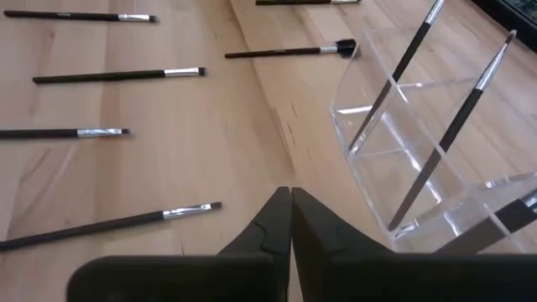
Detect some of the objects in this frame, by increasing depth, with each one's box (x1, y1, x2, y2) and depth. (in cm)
- black makeup brush: [0, 202, 222, 252]; 17.7 cm
- black makeup brush: [0, 128, 130, 140]; 20.1 cm
- black makeup brush: [4, 10, 159, 23]; 27.1 cm
- black makeup brush: [225, 39, 357, 59]; 30.8 cm

